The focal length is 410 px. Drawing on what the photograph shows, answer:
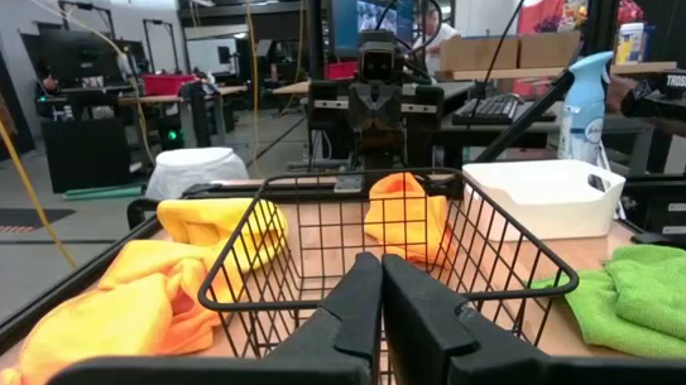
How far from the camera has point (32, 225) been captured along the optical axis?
3353 millimetres

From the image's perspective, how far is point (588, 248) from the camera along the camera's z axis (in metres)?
0.530

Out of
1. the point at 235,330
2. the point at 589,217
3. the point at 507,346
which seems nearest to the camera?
the point at 507,346

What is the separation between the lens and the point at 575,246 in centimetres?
53.6

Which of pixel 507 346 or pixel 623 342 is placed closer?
pixel 507 346

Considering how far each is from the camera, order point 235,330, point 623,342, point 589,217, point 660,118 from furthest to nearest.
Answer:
point 660,118 → point 589,217 → point 235,330 → point 623,342

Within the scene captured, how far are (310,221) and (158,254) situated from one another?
0.851 feet

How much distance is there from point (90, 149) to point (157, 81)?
111.7 centimetres

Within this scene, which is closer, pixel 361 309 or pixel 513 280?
pixel 361 309

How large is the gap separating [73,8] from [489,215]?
5870 millimetres

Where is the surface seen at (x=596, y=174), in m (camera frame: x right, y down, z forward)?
(0.380, -0.026, 0.609)

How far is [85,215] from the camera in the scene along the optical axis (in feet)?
11.736

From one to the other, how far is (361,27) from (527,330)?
1.138 meters

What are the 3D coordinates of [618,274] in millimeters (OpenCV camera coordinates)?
(283, 85, 414)

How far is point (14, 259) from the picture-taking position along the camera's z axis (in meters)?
2.710

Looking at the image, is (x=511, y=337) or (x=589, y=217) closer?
(x=511, y=337)

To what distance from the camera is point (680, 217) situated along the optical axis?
0.720 m

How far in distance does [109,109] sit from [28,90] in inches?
61.17

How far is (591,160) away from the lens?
0.651m

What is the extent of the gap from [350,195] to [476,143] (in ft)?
1.793

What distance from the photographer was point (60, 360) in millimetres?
331

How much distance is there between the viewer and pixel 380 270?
0.095 meters

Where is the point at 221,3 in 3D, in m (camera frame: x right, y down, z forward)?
(-1.605, -2.503, 5.488)
